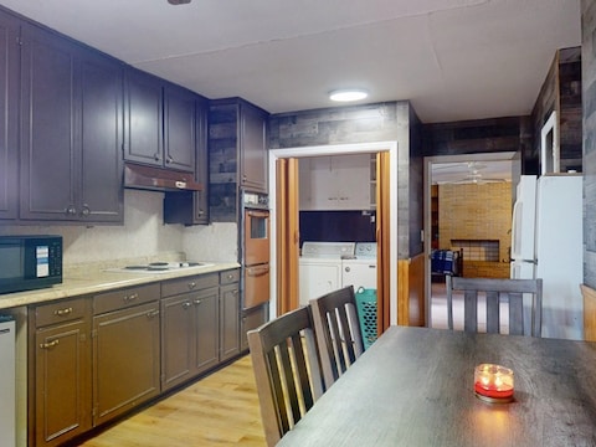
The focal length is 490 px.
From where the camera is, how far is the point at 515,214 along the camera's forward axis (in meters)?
3.74

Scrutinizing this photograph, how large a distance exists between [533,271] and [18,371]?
2952mm

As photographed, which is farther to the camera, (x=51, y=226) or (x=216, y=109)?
(x=216, y=109)

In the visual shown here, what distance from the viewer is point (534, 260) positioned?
123 inches

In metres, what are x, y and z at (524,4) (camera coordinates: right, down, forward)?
(1.11, -1.08, 2.44)

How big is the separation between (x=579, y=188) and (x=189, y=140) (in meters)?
2.74

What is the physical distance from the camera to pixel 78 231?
3230 millimetres

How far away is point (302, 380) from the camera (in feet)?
4.60

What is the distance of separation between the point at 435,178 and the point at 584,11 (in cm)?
745

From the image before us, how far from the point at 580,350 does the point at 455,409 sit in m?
0.81

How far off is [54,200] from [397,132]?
2.79 m

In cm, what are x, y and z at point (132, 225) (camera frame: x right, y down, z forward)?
(-130, 1, 376)

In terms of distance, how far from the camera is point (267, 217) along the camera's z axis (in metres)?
4.64

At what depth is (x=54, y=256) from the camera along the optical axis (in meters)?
2.49

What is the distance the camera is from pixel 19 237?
7.64 ft

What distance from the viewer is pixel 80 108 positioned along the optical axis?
2816 mm

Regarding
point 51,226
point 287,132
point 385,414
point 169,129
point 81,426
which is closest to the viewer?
point 385,414

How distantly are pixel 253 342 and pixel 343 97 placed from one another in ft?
10.3

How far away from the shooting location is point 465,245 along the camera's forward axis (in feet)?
35.0

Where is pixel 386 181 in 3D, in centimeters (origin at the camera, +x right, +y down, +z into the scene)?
(80, -38, 442)

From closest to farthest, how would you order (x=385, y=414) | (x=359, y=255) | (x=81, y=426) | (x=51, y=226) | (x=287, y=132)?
(x=385, y=414) → (x=81, y=426) → (x=51, y=226) → (x=287, y=132) → (x=359, y=255)

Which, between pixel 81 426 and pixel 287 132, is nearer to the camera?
pixel 81 426

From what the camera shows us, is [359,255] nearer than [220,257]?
No
